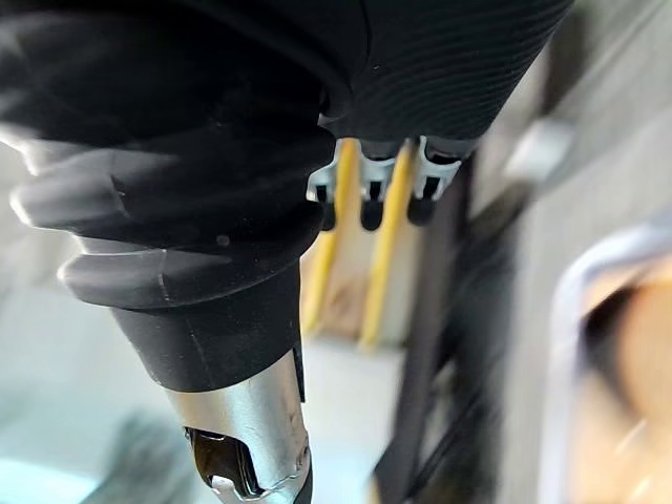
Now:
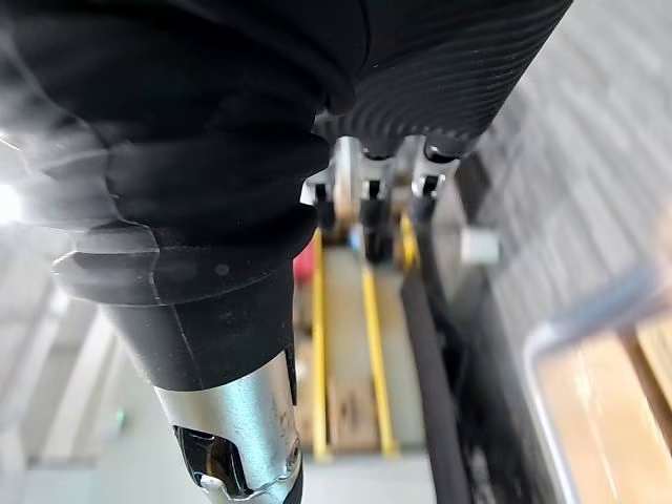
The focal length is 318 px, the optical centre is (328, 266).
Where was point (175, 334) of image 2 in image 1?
on the gripper
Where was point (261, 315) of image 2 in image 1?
on the gripper
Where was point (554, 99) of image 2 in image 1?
out of view
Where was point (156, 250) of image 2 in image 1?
on the gripper
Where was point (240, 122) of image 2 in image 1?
on the gripper
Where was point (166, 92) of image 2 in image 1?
on the gripper
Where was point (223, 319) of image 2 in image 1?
on the gripper
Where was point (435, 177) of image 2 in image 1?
on the gripper
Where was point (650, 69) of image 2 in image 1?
out of view
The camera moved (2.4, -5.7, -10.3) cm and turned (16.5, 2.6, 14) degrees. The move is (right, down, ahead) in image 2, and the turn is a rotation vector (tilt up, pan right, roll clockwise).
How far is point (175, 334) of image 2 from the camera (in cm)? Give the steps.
Match in image 1: it moves with the camera, so can't triangulate
Depth: about 7.7 cm
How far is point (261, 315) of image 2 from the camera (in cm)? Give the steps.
Match in image 1: it moves with the camera, so can't triangulate
Depth: about 8.2 cm
